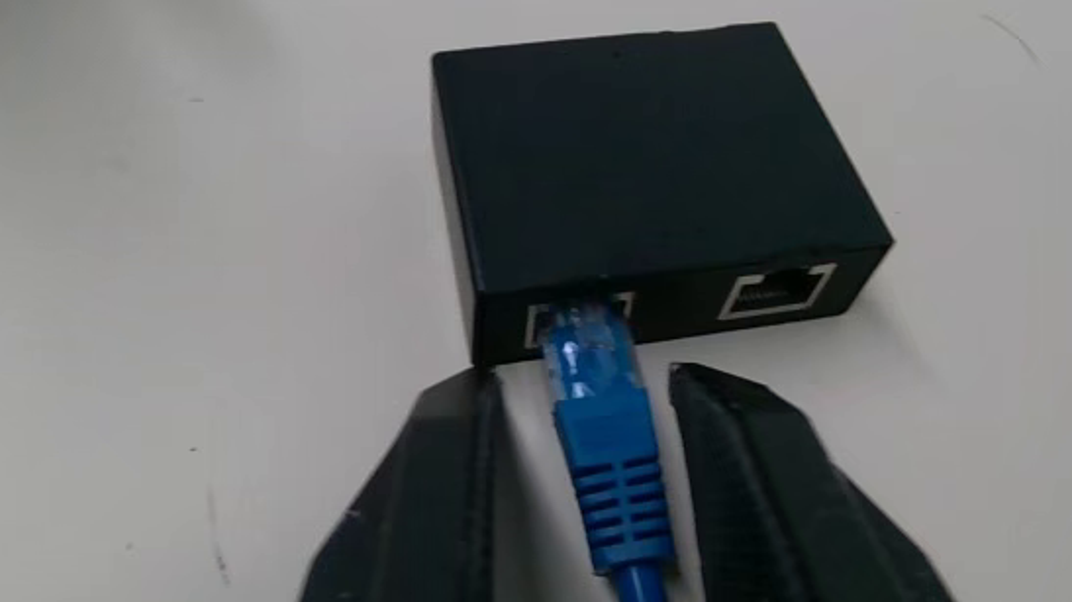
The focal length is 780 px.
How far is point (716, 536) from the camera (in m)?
0.08
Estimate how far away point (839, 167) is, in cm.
10.6
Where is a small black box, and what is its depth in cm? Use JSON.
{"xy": [667, 175], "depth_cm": 10.5}
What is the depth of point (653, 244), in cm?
9.9
